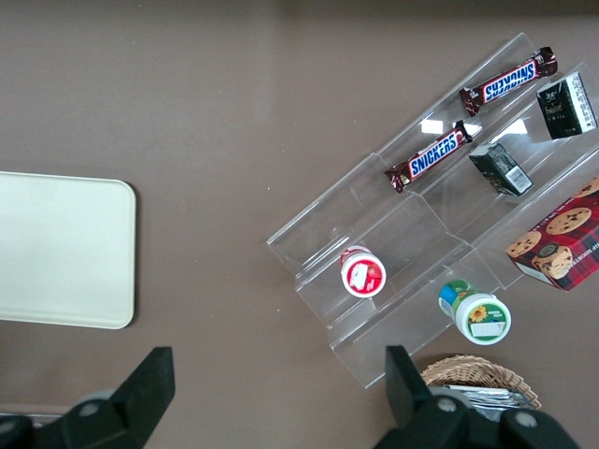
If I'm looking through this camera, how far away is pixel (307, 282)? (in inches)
22.3 in

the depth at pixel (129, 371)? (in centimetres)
66.2 cm

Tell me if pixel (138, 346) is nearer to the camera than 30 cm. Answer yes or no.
no

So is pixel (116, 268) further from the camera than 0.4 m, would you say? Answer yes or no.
yes

